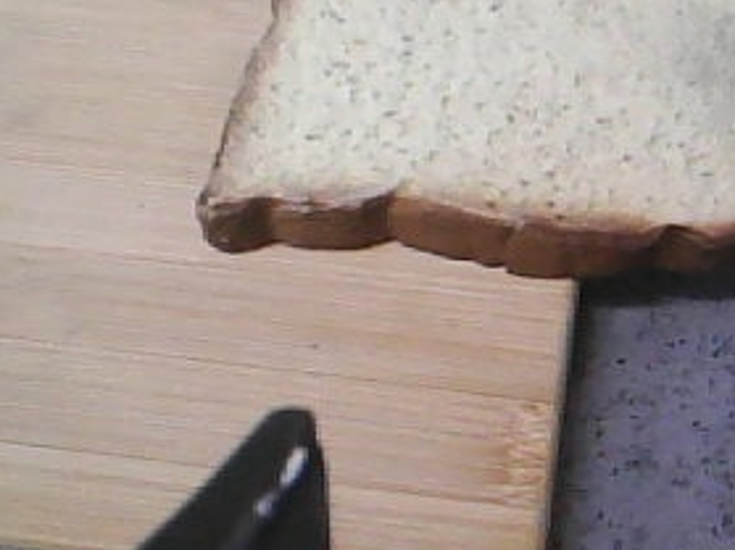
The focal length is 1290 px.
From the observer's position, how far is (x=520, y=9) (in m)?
0.304

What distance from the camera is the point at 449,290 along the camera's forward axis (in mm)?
286

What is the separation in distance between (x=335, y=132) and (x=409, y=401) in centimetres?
6.2

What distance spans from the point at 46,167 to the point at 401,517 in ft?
0.395

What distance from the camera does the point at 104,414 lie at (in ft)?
0.914

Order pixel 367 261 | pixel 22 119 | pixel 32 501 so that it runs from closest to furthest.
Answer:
pixel 32 501 < pixel 367 261 < pixel 22 119

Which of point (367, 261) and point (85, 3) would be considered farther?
point (85, 3)

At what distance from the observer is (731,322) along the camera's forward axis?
0.958 feet

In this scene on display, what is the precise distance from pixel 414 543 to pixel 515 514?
0.020m

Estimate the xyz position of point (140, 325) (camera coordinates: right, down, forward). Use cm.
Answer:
(-4.8, 1.0, 28.9)

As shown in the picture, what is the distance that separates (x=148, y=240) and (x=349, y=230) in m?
0.046

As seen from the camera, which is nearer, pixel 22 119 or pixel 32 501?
pixel 32 501

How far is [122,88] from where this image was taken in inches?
12.75

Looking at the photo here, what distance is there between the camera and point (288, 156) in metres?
0.287

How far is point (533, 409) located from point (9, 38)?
165 millimetres

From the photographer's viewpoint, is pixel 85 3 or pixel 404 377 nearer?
pixel 404 377

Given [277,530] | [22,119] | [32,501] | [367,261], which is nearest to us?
[277,530]

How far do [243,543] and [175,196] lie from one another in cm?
21.9

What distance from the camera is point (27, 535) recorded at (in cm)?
26.7

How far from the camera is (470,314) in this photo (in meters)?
0.283

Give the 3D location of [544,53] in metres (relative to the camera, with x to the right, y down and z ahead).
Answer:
(0.041, -0.051, 0.296)

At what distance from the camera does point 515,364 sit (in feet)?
0.904

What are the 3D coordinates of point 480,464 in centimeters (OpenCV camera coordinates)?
(2.3, 3.8, 26.5)
